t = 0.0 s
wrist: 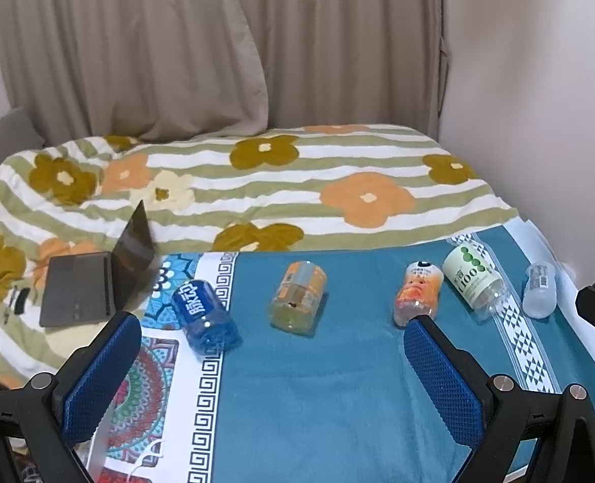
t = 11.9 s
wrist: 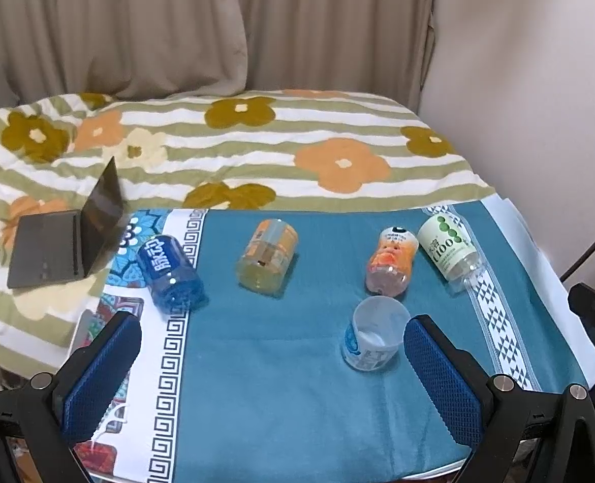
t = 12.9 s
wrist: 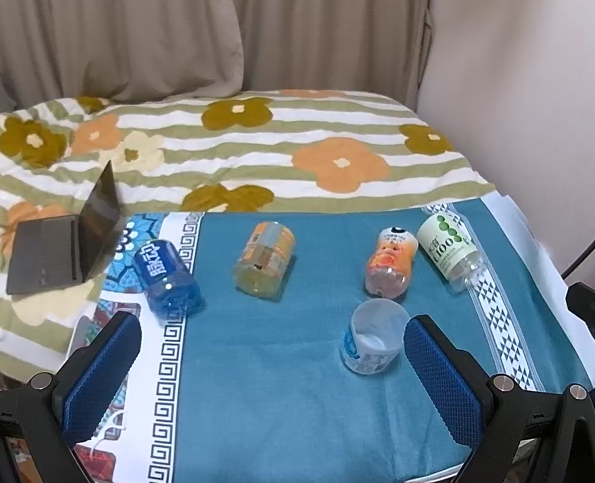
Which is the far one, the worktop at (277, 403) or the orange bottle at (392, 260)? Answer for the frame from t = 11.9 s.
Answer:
orange bottle
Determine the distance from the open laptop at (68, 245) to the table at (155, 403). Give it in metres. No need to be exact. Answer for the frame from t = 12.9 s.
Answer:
0.60
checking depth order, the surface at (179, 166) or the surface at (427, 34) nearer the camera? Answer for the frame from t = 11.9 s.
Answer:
surface at (179, 166)
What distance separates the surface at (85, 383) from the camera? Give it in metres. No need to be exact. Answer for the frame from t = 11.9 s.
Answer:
0.06
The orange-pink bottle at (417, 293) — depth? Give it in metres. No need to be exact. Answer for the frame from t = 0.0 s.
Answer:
0.37
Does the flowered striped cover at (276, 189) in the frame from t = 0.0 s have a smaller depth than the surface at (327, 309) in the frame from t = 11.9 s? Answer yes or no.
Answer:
no
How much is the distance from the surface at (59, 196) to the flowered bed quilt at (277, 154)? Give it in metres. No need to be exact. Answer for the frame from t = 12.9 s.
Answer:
0.70
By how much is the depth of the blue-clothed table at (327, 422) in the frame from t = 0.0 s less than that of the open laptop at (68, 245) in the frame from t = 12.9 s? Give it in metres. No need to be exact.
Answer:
0.35
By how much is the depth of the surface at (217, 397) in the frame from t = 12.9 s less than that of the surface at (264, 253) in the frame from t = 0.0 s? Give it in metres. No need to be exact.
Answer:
0.22
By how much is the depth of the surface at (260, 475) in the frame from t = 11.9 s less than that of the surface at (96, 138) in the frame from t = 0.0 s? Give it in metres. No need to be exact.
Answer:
0.98
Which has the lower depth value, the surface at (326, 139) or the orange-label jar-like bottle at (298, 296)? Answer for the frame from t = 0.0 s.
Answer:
orange-label jar-like bottle at (298, 296)
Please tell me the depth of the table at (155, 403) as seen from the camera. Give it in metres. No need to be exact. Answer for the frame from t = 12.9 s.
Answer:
0.28
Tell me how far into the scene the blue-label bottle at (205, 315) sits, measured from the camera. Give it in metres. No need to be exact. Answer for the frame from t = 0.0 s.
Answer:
0.35
